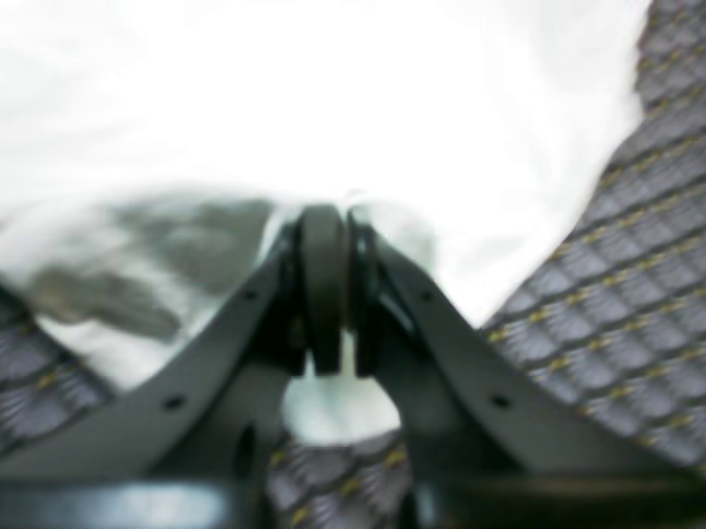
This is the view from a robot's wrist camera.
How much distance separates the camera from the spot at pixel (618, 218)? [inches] about 9.9 inches
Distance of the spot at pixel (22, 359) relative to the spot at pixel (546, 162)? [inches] about 11.8 inches
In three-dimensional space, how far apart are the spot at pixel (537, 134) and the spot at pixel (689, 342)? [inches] about 6.0 inches
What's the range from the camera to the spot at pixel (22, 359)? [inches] about 7.3 inches
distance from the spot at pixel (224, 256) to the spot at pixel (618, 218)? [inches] about 9.2 inches
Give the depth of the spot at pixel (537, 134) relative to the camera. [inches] about 9.8 inches
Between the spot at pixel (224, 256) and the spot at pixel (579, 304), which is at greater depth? the spot at pixel (579, 304)
